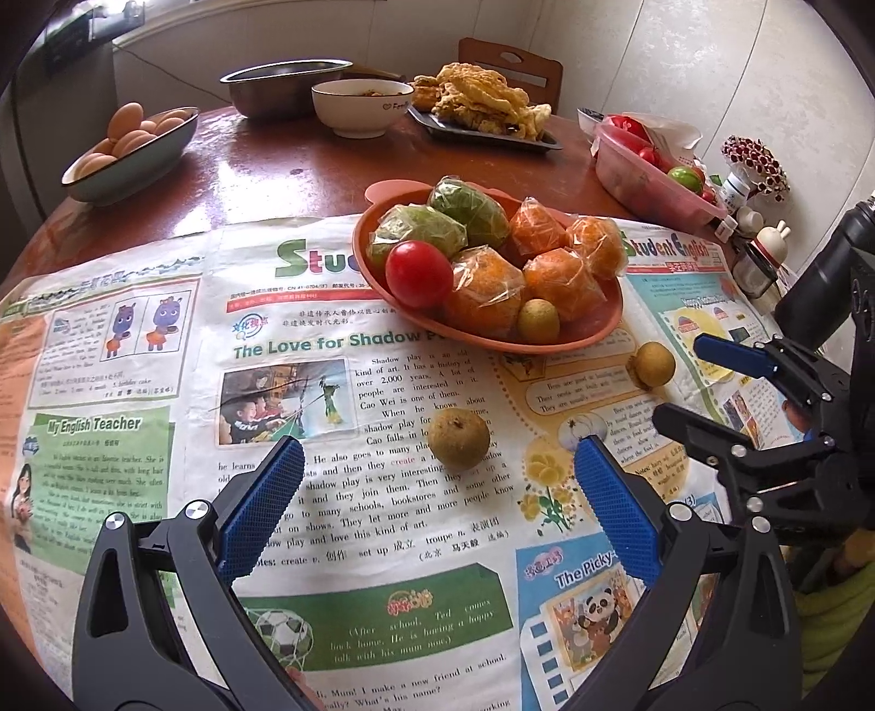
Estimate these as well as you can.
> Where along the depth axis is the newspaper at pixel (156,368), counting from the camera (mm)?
126 mm
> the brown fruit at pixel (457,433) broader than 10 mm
yes
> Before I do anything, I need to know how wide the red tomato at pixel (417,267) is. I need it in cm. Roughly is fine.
3 cm
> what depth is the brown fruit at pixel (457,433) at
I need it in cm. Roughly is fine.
12 cm
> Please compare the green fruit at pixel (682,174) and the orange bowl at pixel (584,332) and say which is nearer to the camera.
the orange bowl
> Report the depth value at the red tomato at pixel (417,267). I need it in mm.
130 mm
